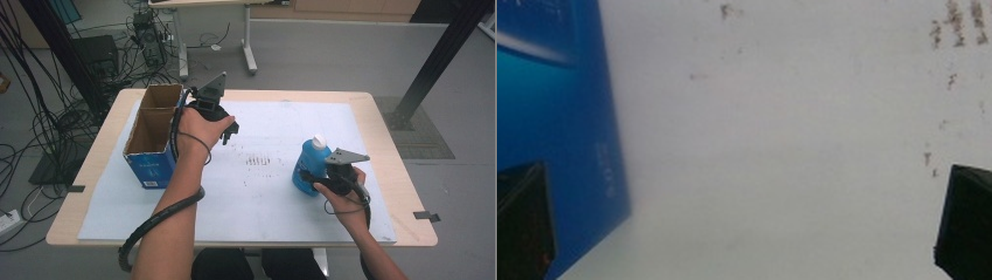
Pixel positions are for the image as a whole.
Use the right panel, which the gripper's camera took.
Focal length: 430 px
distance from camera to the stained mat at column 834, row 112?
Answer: It's roughly 25.5 centimeters from the lens.
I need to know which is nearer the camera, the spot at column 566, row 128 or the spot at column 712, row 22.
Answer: The spot at column 566, row 128 is in front.
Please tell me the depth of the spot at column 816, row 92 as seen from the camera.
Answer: The depth is 25.4 centimeters.
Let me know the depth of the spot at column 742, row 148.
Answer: Approximately 26.0 centimeters.
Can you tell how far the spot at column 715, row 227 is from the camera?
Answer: Somewhere near 26.8 centimeters.
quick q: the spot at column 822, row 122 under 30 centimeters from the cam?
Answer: yep
